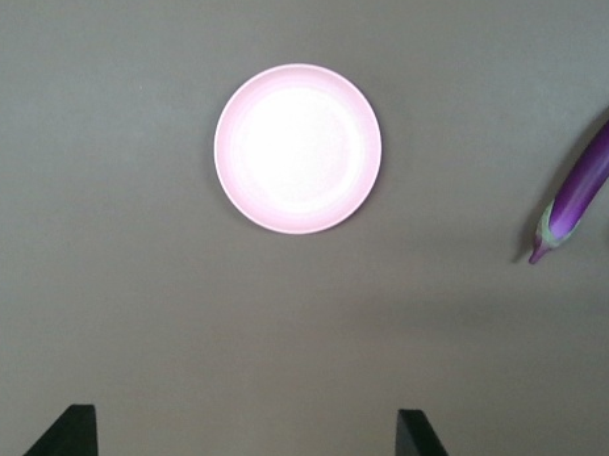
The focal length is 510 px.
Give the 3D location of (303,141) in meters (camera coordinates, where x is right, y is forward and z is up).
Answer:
(-0.002, 0.624, 0.105)

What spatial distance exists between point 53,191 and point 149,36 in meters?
0.231

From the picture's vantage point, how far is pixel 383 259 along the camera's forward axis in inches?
25.58

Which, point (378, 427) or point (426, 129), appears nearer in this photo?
point (426, 129)

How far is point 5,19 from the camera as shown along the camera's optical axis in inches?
24.15

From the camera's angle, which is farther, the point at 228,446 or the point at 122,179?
the point at 228,446

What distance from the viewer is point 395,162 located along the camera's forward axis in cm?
63.5

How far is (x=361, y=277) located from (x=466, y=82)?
0.881ft

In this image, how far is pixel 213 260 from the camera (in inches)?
25.61

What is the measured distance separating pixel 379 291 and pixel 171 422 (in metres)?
0.335

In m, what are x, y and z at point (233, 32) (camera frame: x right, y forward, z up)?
(-0.086, 0.615, 0.235)

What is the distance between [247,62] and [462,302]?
1.319 feet

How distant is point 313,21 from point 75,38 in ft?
0.956

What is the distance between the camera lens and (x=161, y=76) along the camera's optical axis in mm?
622

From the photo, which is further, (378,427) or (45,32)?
(378,427)

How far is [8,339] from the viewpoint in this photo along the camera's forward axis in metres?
0.666

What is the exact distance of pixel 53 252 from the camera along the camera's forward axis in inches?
25.62

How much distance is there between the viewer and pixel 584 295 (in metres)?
0.657

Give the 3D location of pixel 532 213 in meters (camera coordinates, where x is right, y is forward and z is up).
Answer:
(0.281, 0.644, 0.017)

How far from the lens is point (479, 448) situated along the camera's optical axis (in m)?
0.683

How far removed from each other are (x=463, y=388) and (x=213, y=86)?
1.648ft
